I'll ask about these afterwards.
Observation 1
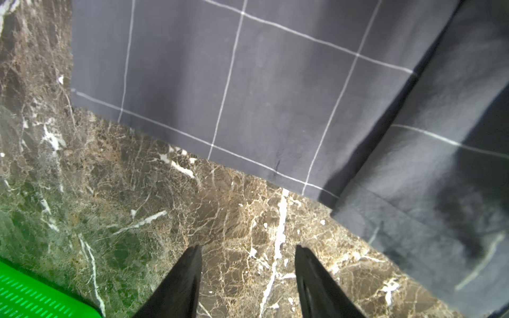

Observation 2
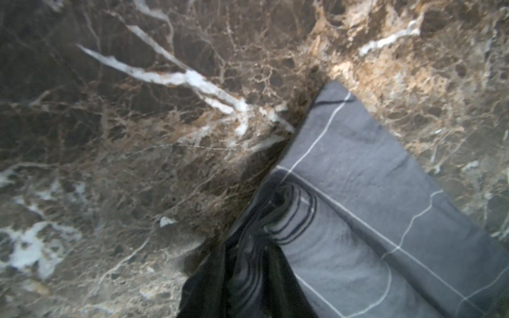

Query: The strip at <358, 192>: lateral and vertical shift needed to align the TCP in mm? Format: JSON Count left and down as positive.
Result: {"left_mm": -64, "down_mm": -21}
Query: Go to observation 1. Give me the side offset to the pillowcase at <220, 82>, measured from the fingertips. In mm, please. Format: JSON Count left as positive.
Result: {"left_mm": 25}
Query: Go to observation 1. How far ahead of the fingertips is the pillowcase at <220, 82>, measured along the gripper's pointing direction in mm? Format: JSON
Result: {"answer_mm": 87}
